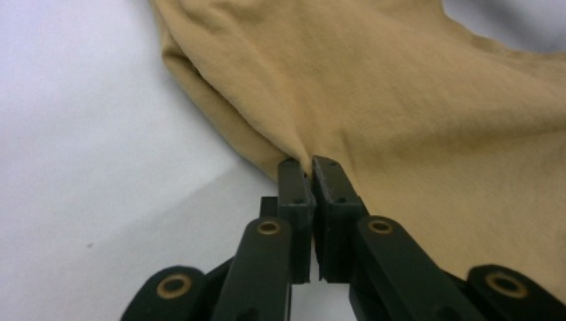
The vector from the surface at column 96, row 66 to the surface at column 35, row 90 has a length of 0.9 in.
Measured from the camera, the closer of the surface at column 67, row 278 and the surface at column 23, row 26 is the surface at column 67, row 278.
Measured in 3D, the distance from the surface at column 204, row 117 to the surface at column 88, row 118 is 1.8 in.
From the surface at column 184, row 52 to the surface at column 67, row 278 it is 3.4 in.
From the viewpoint of this photo, the surface at column 88, row 118 is 4.4 in away.
The surface at column 35, row 90 lies at roughly 4.3 in from the camera.
The z-distance from the camera to the surface at column 204, row 117 is 4.4 in.
